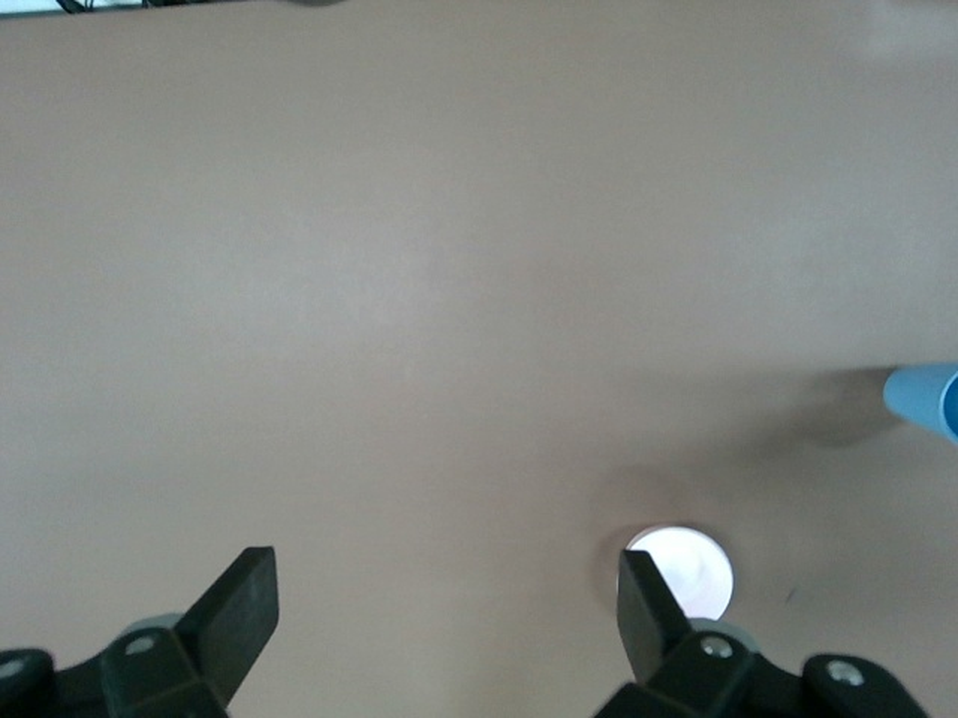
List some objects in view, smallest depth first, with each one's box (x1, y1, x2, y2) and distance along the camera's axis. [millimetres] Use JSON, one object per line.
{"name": "blue cup", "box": [883, 363, 958, 443], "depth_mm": 545}
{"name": "white round object", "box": [627, 527, 733, 619], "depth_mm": 631}

